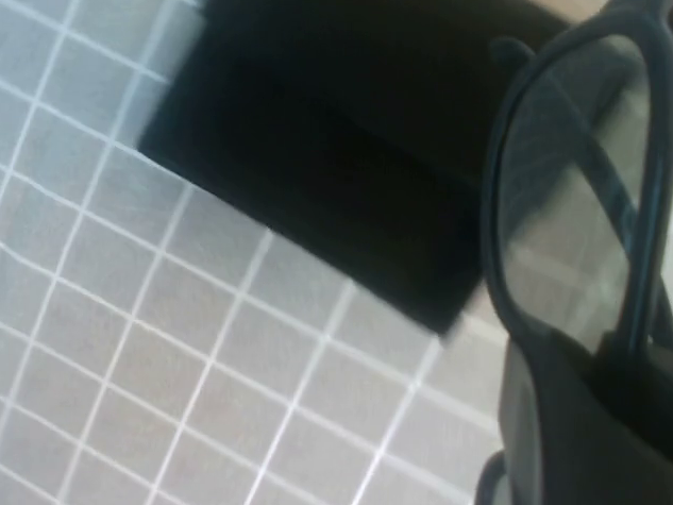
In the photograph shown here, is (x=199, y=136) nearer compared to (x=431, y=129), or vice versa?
(x=431, y=129)

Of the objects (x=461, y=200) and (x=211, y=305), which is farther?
(x=211, y=305)

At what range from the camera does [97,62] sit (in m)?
0.326

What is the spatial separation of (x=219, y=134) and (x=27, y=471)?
22.0 centimetres

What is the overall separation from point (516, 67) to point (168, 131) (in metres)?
0.166

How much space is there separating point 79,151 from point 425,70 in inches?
7.34

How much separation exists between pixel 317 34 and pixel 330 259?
0.095m

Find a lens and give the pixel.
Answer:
(575, 200)

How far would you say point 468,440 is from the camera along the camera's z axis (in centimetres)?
29.9

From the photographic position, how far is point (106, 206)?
1.089 feet

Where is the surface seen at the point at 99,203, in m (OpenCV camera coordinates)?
(-0.123, -0.025, 0.333)

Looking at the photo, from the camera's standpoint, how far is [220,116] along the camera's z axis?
299 mm

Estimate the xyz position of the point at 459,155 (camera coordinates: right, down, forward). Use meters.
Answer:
(0.050, -0.039, 0.259)

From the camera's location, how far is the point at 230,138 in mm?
298

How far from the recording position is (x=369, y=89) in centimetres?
26.4

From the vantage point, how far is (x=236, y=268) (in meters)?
0.318

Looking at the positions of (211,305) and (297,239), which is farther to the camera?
(211,305)

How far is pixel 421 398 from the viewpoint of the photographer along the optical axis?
0.993 ft
